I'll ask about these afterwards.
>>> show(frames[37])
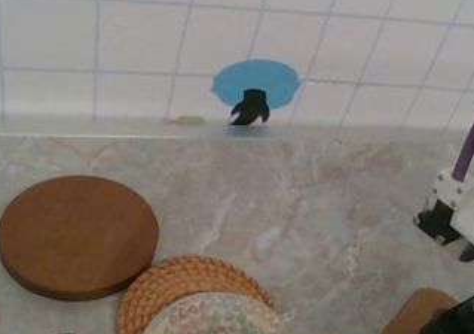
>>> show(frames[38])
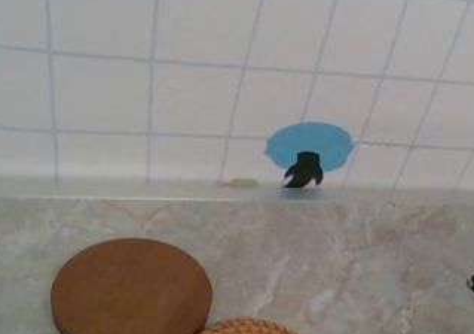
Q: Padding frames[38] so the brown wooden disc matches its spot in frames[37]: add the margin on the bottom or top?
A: Bottom.
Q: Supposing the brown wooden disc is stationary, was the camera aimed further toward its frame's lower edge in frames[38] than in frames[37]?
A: No.
